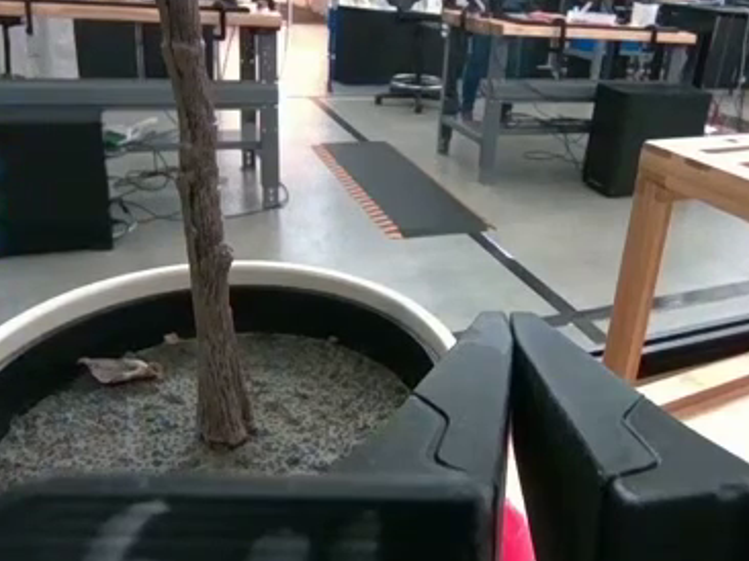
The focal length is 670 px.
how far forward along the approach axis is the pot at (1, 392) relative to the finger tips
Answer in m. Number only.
0.113
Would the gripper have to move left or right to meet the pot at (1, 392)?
left
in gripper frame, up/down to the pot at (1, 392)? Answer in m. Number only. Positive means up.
-0.086
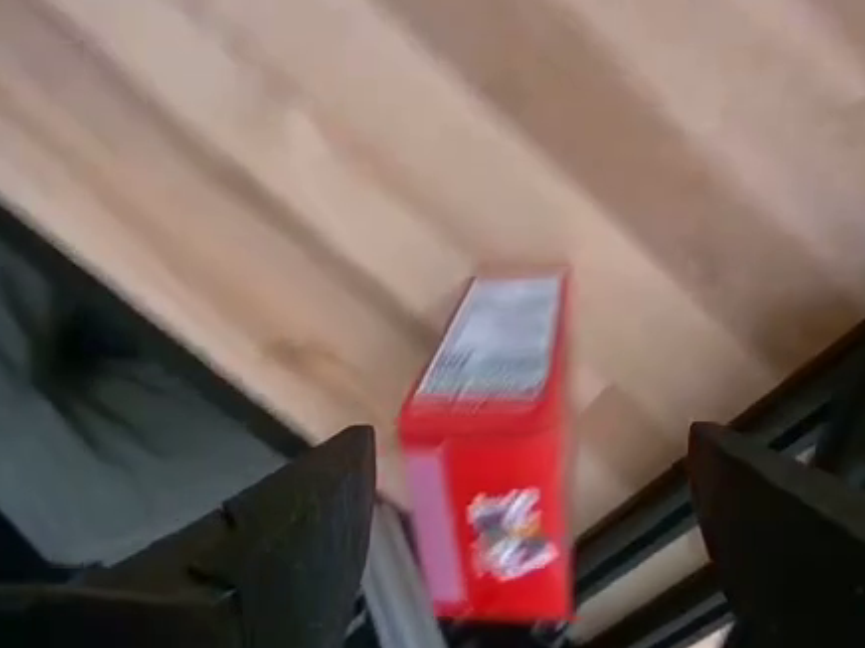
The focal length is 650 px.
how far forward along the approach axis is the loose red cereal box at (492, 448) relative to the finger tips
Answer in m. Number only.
0.056
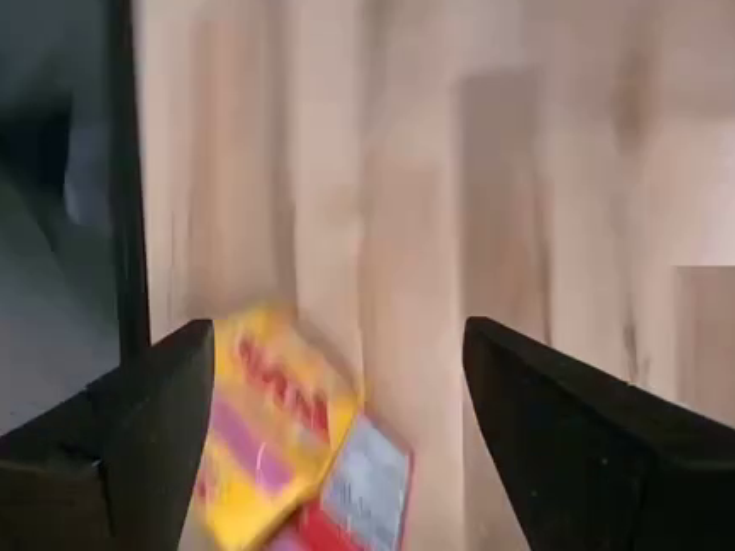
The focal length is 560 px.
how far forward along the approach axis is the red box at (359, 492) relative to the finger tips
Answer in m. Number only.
0.082
